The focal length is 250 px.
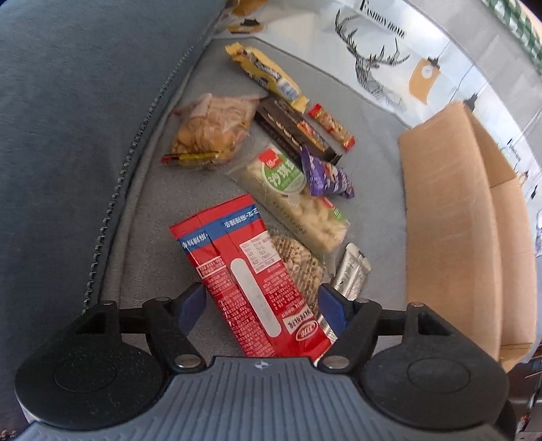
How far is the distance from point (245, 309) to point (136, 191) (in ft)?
0.425

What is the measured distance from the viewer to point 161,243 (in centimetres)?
19.2

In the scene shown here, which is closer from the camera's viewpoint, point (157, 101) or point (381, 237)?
point (157, 101)

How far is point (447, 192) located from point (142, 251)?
33.0 cm

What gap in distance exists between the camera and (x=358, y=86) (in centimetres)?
35.1

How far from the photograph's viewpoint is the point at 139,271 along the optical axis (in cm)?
18.0

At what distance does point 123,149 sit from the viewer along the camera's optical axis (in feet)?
0.485

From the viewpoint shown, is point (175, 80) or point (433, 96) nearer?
point (175, 80)

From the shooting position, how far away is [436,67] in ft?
1.242

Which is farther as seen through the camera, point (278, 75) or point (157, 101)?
point (278, 75)

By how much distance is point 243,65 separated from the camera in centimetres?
24.8

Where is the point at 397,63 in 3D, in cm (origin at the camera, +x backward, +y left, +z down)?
(-40.0, -28.7, -35.1)

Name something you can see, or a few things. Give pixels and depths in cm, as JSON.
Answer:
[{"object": "cardboard box", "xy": [454, 221], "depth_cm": 22.6}, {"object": "grey sofa seat", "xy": [152, 237], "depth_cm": 19.1}, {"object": "wafer pack", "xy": [301, 265], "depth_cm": 20.0}, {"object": "red-and-blue packet", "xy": [244, 271], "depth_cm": 16.0}, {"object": "blue cushion", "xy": [78, 118], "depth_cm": 8.1}, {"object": "cookie bag", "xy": [210, 132], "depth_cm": 18.9}]

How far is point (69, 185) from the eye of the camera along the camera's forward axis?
8.9 cm

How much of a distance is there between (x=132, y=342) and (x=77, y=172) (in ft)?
0.420

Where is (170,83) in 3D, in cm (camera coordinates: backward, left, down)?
(-20.5, 9.1, -13.9)

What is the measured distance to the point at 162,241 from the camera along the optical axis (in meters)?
0.193

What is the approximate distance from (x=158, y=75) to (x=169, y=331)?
181 millimetres
